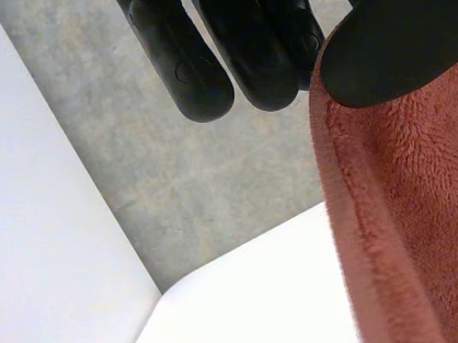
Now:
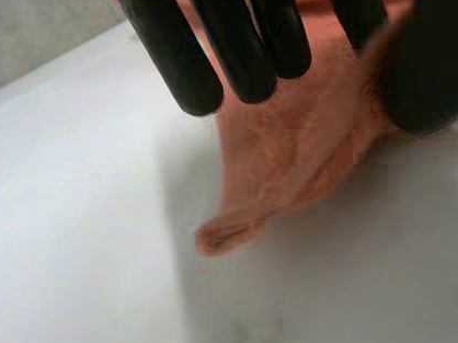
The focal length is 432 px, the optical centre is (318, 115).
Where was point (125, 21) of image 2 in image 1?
[297, 215]
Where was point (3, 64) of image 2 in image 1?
[199, 250]
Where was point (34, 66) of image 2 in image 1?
[221, 252]
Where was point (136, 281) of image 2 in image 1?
out of view
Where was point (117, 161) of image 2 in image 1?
out of view
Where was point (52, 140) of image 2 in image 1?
out of view
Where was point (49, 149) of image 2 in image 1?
out of view
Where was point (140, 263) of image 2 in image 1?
out of view
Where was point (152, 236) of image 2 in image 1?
out of view
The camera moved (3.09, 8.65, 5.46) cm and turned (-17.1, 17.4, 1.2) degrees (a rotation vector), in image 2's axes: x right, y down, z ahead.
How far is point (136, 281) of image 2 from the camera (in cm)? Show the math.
In image 1: out of view, so can't triangulate
Depth ≈ 12.9 cm
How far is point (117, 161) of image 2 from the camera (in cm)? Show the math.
In image 1: out of view, so can't triangulate
Depth ≈ 20.4 cm
